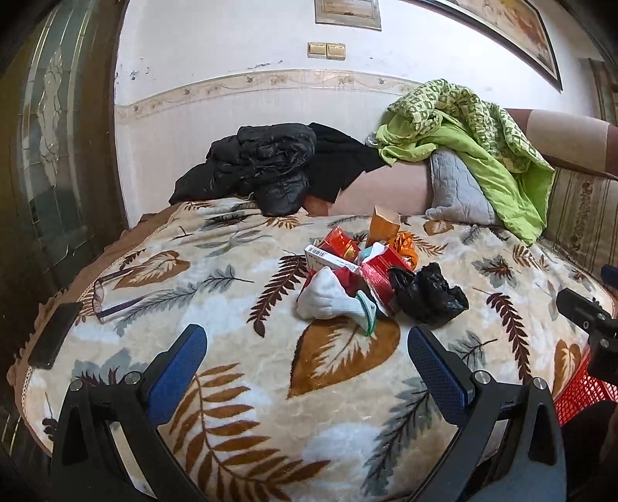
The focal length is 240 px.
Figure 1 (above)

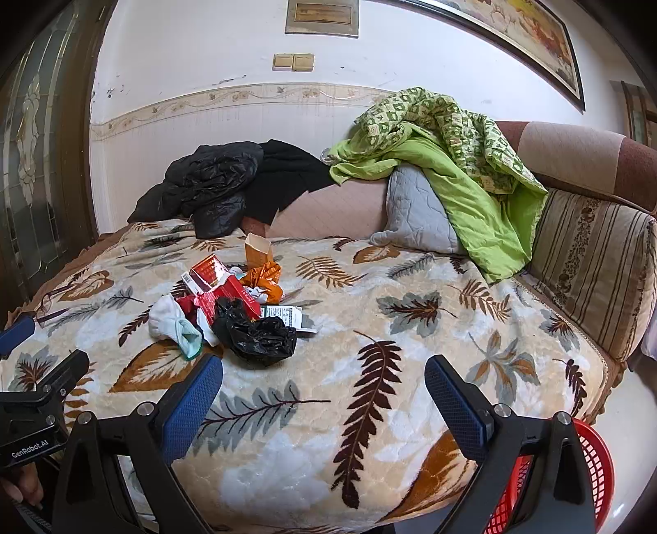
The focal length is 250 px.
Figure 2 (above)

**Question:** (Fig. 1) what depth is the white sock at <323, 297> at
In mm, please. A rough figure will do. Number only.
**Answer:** 274

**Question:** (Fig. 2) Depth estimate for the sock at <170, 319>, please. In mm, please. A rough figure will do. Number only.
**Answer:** 293

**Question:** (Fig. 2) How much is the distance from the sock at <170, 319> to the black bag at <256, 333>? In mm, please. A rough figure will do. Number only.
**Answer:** 130

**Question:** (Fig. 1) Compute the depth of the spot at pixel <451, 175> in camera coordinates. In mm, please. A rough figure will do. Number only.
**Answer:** 680

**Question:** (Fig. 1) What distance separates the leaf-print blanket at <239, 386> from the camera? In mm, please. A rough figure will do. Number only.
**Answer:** 201

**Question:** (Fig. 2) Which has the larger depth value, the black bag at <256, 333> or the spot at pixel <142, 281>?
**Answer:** spot at pixel <142, 281>

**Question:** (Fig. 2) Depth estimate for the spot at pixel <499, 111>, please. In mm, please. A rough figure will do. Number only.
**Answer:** 877

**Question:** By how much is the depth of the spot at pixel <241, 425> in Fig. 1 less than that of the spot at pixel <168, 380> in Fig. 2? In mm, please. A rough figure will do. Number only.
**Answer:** 81

